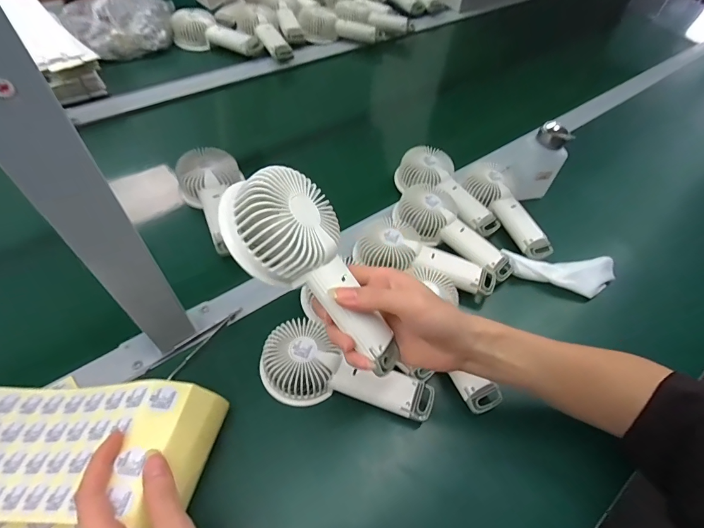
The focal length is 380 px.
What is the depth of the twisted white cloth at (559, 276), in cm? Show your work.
Edges: (512, 271), (615, 279)
Physical size ≈ 14.3 cm
Size in pixels = √((615 - 512)² + (279 - 271)²) = 103 px
Depth = focal length × physical size / size in pixels = 380 × 14.3 / 103 = 52.8 cm
